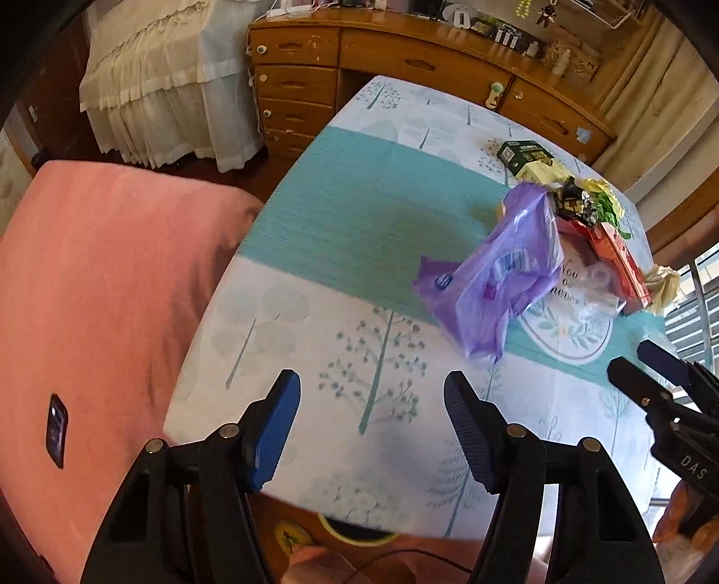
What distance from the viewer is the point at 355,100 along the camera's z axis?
1.169 ft

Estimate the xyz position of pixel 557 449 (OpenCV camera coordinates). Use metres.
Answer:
(0.062, 0.047, 0.067)

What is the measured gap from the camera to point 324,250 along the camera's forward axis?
9.91 inches

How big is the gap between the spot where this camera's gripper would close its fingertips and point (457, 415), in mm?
47

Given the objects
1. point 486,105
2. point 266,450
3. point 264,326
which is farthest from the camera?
point 486,105

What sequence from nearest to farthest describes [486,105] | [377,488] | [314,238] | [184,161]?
[377,488] < [314,238] < [486,105] < [184,161]

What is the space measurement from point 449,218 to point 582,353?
0.711 ft

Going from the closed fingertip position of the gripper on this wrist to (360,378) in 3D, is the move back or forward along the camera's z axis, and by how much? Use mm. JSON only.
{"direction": "forward", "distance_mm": 84}

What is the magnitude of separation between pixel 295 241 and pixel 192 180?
411 millimetres

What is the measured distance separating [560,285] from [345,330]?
25.1 centimetres

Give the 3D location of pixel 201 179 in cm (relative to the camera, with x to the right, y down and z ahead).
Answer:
(-79.9, -60.7, 103.3)

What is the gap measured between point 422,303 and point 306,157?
22.4cm

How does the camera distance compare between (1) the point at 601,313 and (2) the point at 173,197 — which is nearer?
(1) the point at 601,313

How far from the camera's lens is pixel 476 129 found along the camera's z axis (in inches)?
14.22

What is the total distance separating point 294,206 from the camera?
267 millimetres

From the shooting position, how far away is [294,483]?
7.04 inches

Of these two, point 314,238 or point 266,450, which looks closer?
point 266,450

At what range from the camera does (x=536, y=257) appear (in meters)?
0.207

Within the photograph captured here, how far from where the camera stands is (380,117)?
1.119 ft

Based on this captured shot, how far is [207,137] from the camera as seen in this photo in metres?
0.895

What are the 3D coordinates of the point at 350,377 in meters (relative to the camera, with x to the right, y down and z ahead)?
(-0.016, 0.055, 0.215)

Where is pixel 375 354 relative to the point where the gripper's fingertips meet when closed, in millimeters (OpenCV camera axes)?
(4, 3, 93)

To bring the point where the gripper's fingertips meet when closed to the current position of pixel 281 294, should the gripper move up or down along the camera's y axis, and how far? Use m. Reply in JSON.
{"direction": "up", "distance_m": 0.047}

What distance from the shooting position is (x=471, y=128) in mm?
360

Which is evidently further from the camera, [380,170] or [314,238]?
[380,170]

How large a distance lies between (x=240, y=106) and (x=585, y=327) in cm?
128.5

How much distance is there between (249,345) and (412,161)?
28.0 cm
